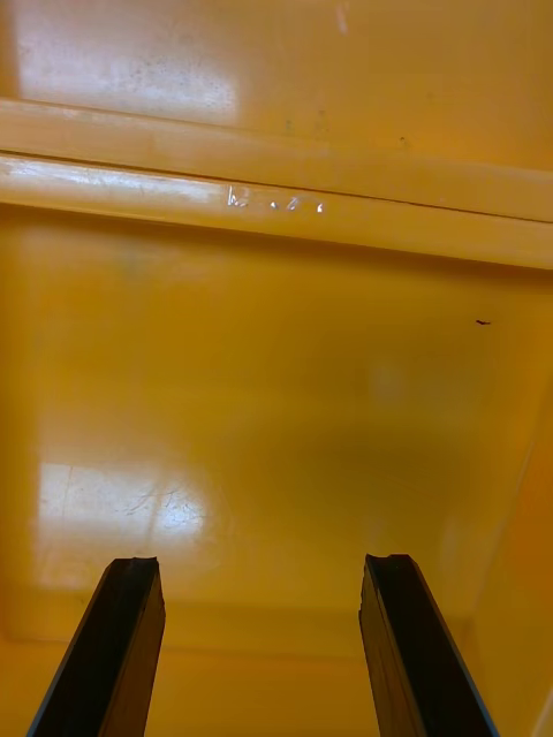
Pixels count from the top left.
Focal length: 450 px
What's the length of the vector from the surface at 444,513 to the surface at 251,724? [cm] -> My estimate is 18.2cm.
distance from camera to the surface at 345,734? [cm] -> It's 28.6cm away.
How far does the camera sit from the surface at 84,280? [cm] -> 21.8cm from the camera.
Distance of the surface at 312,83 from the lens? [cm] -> Its depth is about 19.4cm.
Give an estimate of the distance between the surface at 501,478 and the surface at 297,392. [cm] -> Estimated: 13.2cm.
